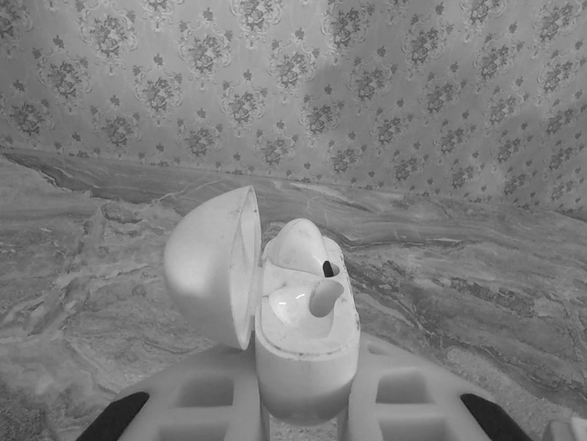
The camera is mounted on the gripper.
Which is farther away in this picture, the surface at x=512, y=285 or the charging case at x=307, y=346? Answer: The surface at x=512, y=285
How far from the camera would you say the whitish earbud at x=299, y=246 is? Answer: Approximately 8.1 cm
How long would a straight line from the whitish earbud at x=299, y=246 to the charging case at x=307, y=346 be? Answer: Approximately 2.4 cm
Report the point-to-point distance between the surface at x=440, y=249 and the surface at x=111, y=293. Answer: Approximately 43.6 cm
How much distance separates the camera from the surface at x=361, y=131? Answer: Approximately 57.0 cm
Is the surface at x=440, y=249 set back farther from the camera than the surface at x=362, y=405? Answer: Yes
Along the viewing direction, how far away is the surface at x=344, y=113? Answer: Approximately 54.8 cm
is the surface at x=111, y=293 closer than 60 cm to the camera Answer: Yes
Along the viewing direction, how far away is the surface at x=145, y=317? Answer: Approximately 34.8 cm
